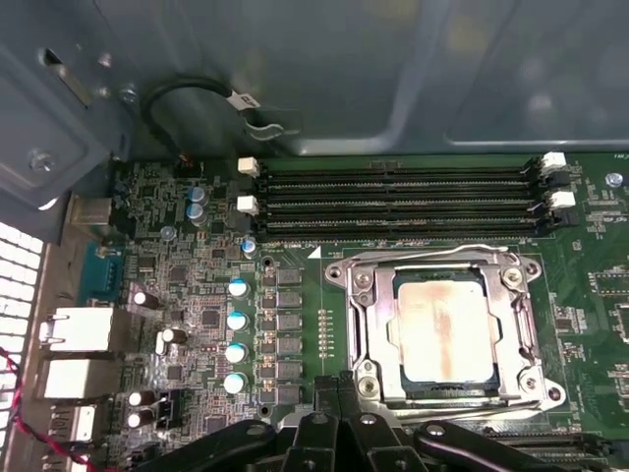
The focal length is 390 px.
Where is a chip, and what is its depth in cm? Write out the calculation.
Pixel: (287, 322)
Edges: (276, 323), (301, 323)
Apparent size = 301 - 276 = 25 px
Physical size ≈ 1.1 cm
Distance = focal length × physical size / apparent size = 390 × 1.1 / 25 = 17.2 cm
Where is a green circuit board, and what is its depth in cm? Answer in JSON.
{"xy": [580, 295], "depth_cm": 18.2}
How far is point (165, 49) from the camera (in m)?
0.138
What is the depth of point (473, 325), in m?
0.170
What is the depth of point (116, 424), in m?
0.165
